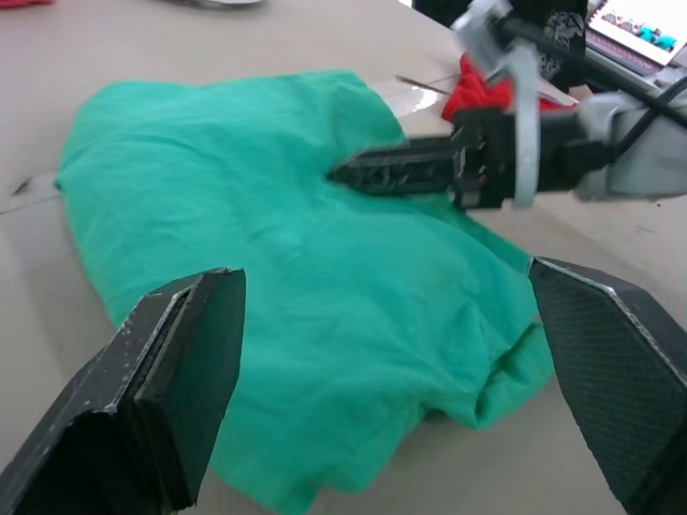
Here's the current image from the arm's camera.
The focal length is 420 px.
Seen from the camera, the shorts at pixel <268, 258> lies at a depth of 0.174m.
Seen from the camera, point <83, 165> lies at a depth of 0.191m.
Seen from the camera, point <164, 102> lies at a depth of 0.232m.
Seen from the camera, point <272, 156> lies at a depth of 0.221m.
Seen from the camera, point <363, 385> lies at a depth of 0.141m.
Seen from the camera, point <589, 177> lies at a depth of 0.228m.
